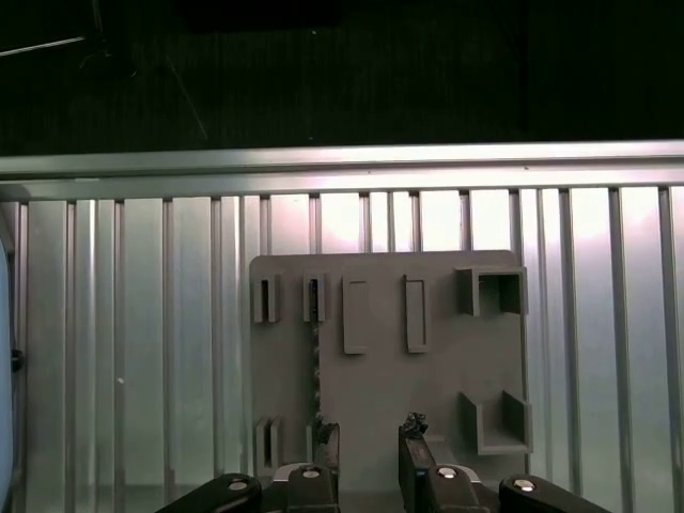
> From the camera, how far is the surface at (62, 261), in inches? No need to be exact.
13 in
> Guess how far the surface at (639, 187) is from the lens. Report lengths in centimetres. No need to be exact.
34 cm
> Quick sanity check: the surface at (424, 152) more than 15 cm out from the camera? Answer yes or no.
yes
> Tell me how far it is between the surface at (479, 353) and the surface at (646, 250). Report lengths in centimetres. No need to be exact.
16 cm
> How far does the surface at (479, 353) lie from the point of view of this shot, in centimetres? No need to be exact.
33 cm
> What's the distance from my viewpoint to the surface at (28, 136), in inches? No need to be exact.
47 in
